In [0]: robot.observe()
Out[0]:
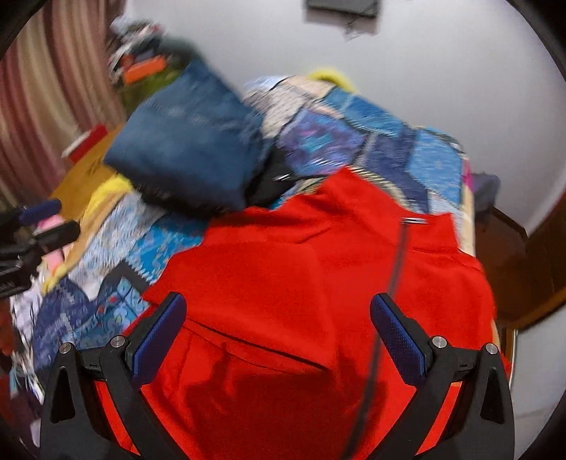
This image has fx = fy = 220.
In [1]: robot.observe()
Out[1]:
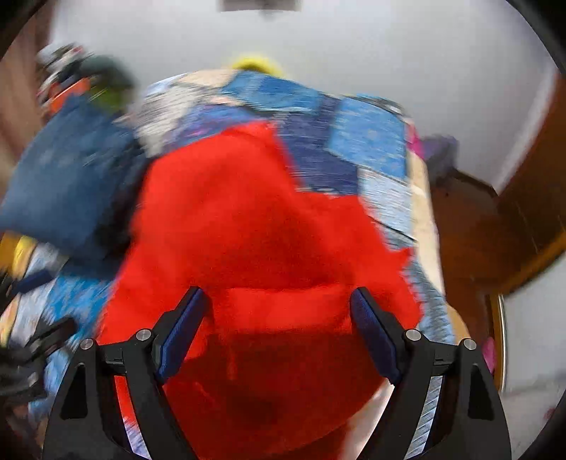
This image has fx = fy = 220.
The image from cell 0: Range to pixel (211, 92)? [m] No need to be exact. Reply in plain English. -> I'd say 0.32 m.
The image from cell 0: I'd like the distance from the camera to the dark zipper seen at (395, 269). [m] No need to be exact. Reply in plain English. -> 0.23 m.
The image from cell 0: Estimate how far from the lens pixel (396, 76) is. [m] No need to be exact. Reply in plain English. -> 0.86 m, roughly.
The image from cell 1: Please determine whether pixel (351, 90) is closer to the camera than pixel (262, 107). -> No.
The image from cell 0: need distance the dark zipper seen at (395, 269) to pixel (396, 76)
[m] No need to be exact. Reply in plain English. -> About 1.26 m, straight-line.
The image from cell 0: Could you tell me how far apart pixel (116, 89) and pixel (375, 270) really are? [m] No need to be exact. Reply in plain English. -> About 1.77 m.
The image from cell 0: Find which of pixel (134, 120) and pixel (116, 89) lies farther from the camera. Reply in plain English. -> Pixel (116, 89).
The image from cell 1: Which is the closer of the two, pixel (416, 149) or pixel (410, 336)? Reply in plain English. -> That would be pixel (410, 336).
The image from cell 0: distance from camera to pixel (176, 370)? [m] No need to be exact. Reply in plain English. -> Maybe 0.17 m.
